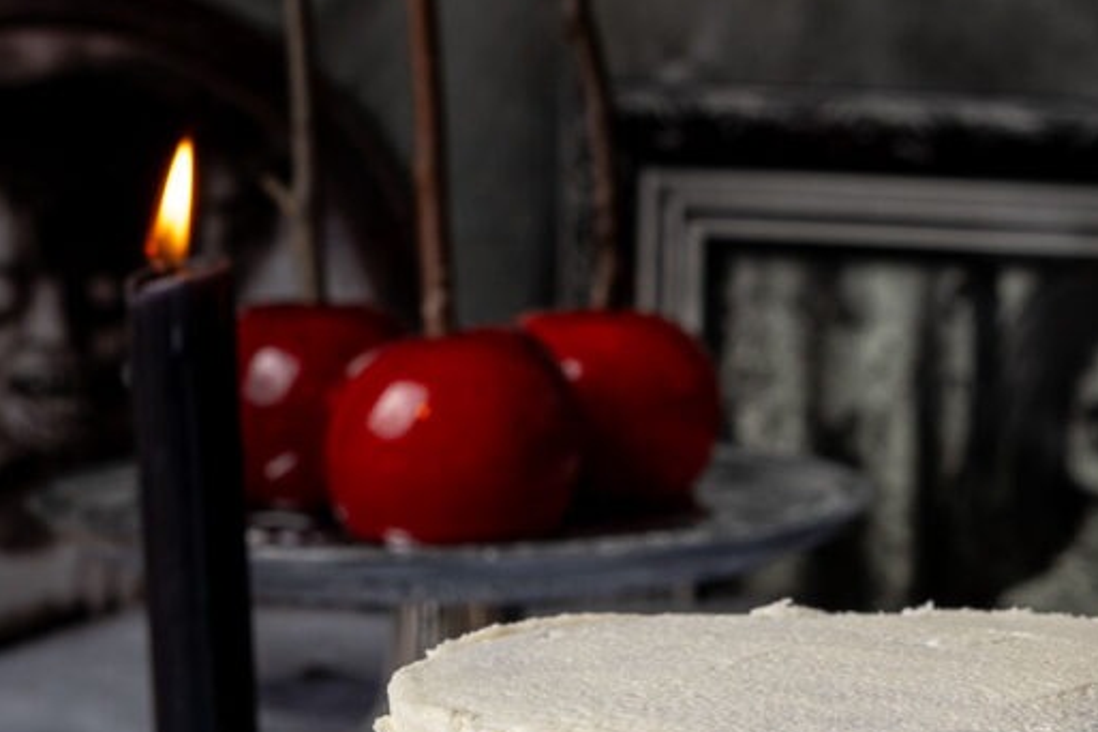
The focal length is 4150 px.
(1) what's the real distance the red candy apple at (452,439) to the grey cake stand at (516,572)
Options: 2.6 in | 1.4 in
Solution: 1.4 in
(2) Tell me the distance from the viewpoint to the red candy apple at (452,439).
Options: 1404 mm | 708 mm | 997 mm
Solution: 997 mm
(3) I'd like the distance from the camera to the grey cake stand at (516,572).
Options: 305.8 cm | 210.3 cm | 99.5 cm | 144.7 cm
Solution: 99.5 cm
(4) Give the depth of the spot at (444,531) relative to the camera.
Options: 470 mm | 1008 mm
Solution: 1008 mm
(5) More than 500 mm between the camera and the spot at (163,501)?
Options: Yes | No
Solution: Yes
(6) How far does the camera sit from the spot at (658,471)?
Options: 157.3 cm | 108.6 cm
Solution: 108.6 cm
